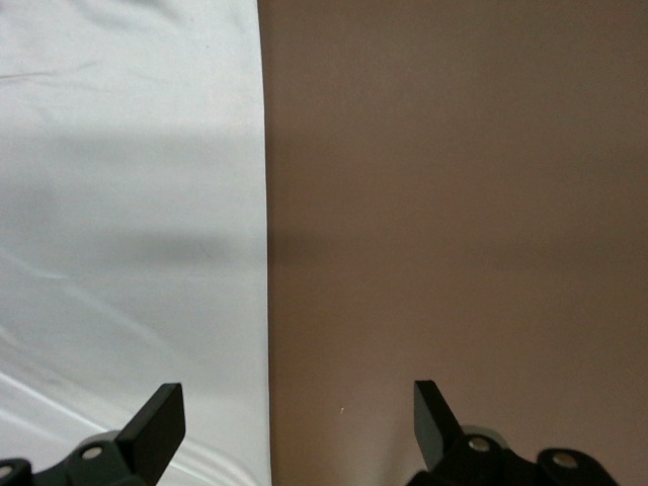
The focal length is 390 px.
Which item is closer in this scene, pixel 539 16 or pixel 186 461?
pixel 539 16

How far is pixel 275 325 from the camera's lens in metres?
0.454

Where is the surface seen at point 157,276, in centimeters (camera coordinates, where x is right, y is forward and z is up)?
(-18.3, 42.4, -3.5)

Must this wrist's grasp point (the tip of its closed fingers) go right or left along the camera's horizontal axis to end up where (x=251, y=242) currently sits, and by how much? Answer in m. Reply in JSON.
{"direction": "left", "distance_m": 0.069}

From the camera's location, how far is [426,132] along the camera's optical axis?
1.292ft

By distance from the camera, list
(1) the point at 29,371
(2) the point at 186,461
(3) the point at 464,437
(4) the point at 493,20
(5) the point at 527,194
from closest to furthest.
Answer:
(3) the point at 464,437, (4) the point at 493,20, (5) the point at 527,194, (1) the point at 29,371, (2) the point at 186,461

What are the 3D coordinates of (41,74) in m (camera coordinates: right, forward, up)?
(-0.260, 0.353, 0.155)

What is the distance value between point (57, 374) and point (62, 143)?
26.9 cm

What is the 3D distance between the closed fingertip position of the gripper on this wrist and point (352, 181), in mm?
274

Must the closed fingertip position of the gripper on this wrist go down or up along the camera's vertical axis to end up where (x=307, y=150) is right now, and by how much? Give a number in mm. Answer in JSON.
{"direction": "up", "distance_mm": 154}

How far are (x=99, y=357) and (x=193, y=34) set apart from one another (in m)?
0.365

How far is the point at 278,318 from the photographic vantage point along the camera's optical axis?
0.451 m

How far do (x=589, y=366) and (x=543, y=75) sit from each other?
1.206 ft

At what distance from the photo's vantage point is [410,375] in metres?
0.489

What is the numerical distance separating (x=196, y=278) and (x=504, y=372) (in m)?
0.396

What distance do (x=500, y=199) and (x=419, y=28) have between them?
0.193 metres

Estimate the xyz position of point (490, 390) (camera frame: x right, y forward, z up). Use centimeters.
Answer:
(21.3, 50.4, -18.9)

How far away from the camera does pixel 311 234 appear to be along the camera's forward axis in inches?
16.57

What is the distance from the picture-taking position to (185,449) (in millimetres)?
500

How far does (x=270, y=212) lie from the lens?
0.410 m

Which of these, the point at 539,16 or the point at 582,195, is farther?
the point at 582,195

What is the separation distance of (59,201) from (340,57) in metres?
0.314

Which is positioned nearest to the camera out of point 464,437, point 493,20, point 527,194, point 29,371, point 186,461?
point 464,437

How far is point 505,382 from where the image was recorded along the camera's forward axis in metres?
0.502

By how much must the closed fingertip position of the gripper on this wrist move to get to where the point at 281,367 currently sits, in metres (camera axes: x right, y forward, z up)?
(-0.043, 0.309, -0.088)

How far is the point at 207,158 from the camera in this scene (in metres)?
0.387

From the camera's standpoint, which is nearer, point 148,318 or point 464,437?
point 464,437
